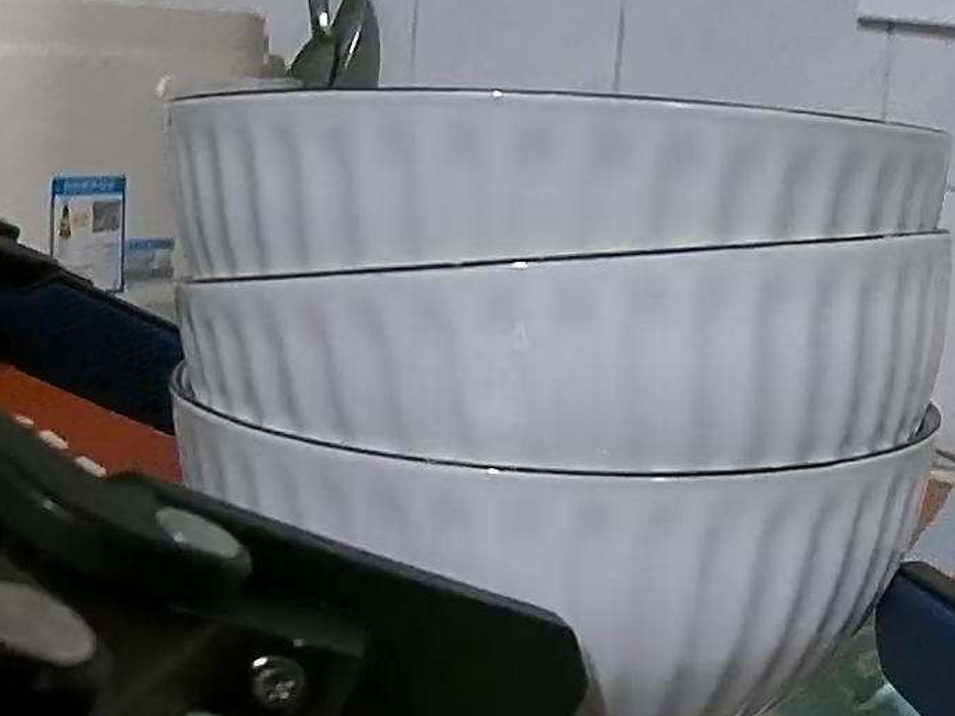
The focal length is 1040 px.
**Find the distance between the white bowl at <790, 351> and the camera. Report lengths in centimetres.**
~10 cm

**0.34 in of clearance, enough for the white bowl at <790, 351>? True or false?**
false

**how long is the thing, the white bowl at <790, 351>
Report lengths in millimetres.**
~85 mm

